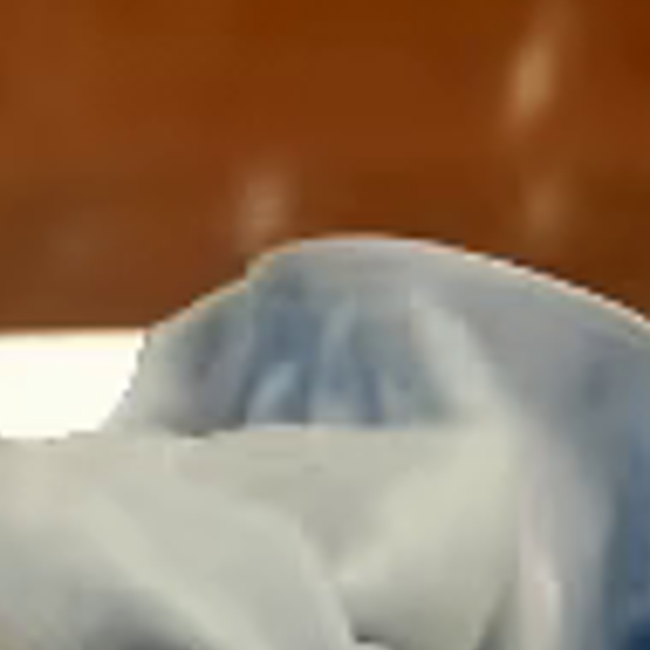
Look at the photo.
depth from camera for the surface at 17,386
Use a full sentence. From the viewpoint of this photo, the surface at 17,386 is 76.0 cm away.
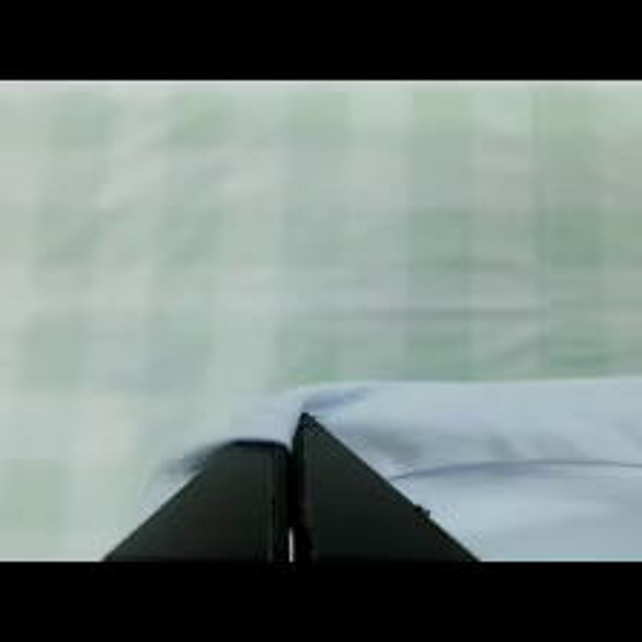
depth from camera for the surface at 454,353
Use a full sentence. From the viewpoint of this photo, the surface at 454,353 is 41.5 cm away.
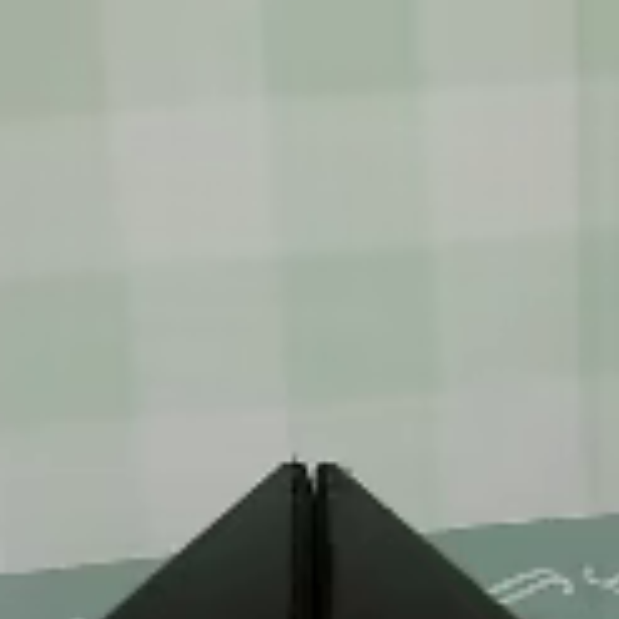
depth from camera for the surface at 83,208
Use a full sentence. From the viewpoint of this photo, the surface at 83,208 is 30.5 cm away.
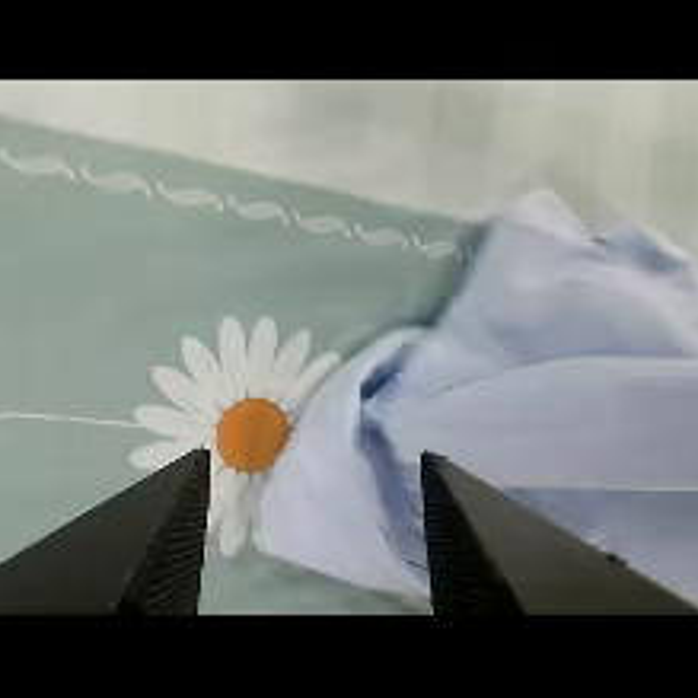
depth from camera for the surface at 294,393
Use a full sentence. From the viewpoint of this photo, the surface at 294,393 is 38.8 cm away.
